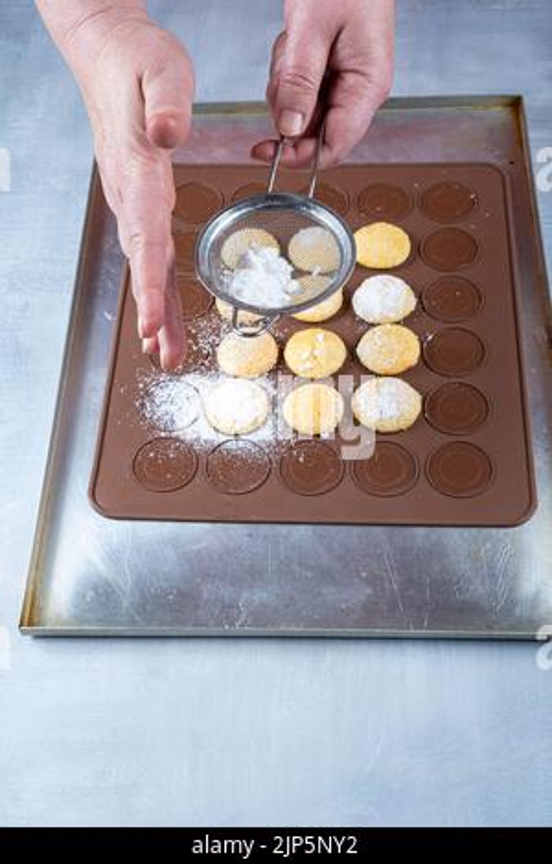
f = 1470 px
Q: Estimate the sieve rim located at 276,204's real width, not how big it looks in the image. Tell me briefly.
A: Best guess: 90 mm.
Q: To grasp the sugar-coated cookie located at 387,405, what opening width is needed? Tell me briefly.
A: It measures about 39 mm.
Q: Planning a pinch grasp on the metal sieve located at 284,232: how wide is it? Tell me briefly.
A: It measures about 83 mm.
Q: I'm about to grab the brown silicone baking mat located at 315,473. How wide is it? Tell me briefly.
A: Something like 266 mm.
Q: How far is the sieve rim located at 276,204 away from the metal sieve located at 284,232? Tell me briefly.
A: Looks like 17 mm.
